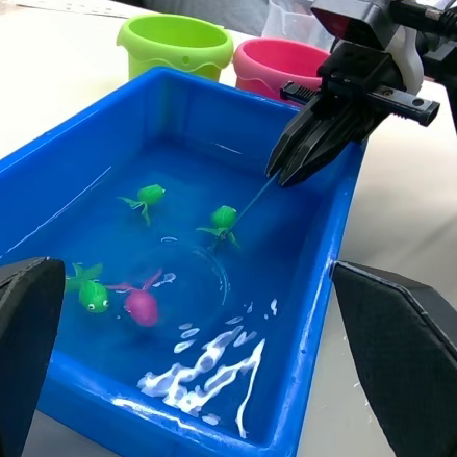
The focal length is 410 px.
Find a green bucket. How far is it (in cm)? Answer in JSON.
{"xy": [198, 55], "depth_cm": 37.8}
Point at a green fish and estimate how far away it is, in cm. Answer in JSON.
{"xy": [150, 195], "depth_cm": 30.0}
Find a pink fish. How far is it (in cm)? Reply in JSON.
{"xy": [141, 304], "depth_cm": 22.4}
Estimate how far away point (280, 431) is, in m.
0.134
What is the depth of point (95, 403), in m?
0.144
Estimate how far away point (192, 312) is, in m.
0.234
